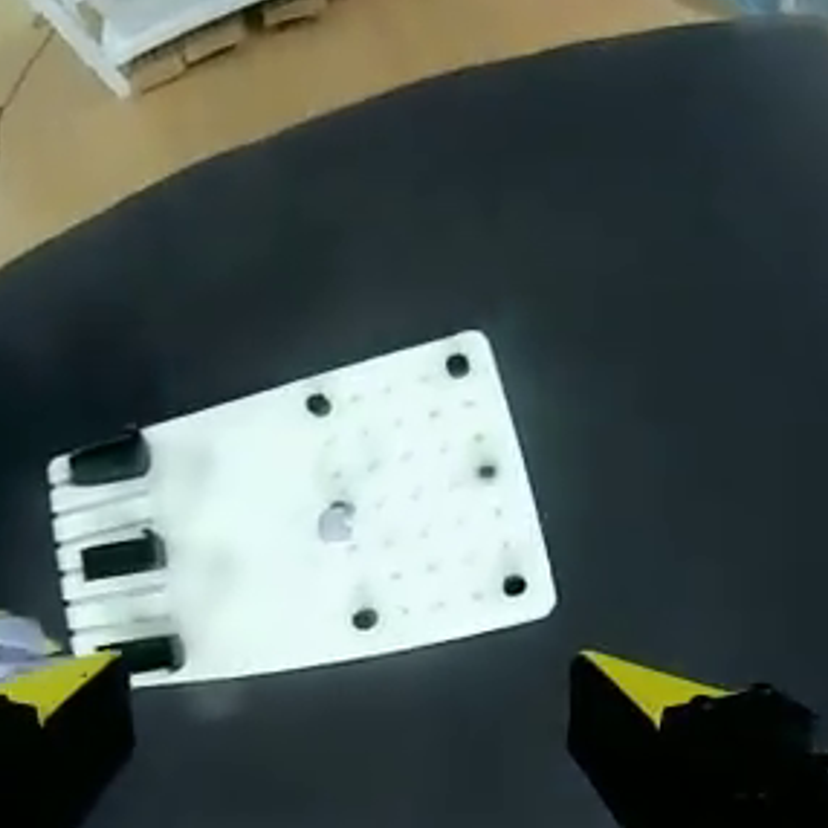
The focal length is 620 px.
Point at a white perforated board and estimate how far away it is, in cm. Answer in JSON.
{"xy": [279, 577], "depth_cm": 33.2}
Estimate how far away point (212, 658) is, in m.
0.333
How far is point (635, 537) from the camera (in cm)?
29.9
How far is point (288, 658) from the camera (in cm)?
32.3
